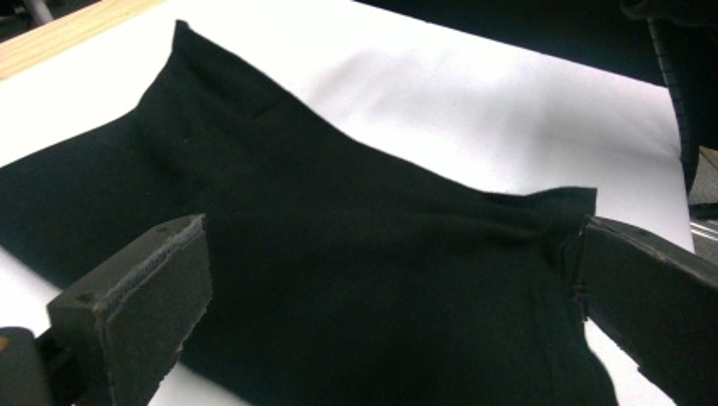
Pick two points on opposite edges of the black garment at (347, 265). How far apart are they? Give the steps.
True size ≈ 34.7 cm
Edges: (55, 147), (603, 369)
Size in the image = √((603 - 55)² + (369 - 147)²) = 591 px
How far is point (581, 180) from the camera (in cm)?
26.5
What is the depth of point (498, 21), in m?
0.392
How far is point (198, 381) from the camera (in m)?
0.163
